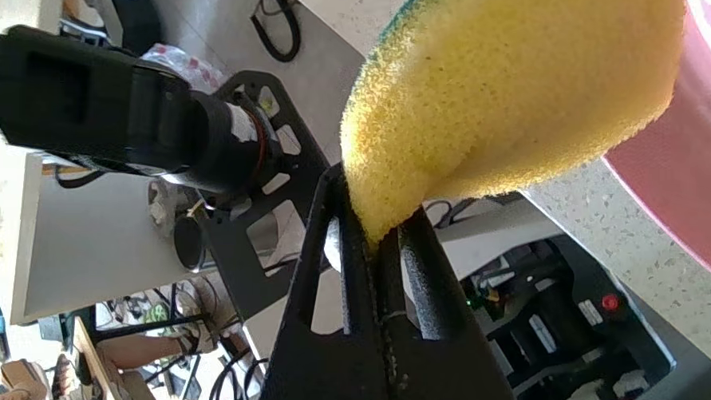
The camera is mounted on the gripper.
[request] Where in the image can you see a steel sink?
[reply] I don't see any steel sink in this image.
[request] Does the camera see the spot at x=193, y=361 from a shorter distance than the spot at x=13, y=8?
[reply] No
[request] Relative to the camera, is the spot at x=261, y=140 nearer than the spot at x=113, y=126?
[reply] No
